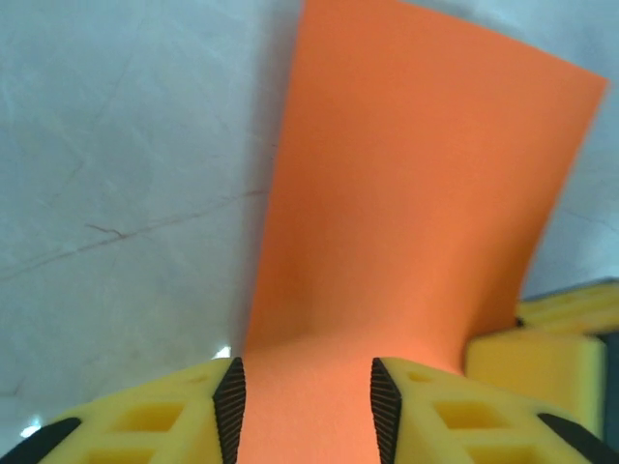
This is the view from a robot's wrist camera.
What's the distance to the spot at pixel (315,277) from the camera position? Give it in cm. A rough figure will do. About 11 cm from the camera.
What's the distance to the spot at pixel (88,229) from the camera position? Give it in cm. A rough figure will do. Maybe 8 cm.
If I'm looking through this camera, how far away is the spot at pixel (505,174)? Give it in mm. The depth is 131 mm.
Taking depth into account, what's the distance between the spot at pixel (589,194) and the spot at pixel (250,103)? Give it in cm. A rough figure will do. The distance is about 18 cm.
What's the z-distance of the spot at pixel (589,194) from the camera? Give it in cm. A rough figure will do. It's 19 cm away.
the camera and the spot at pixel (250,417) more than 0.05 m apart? yep
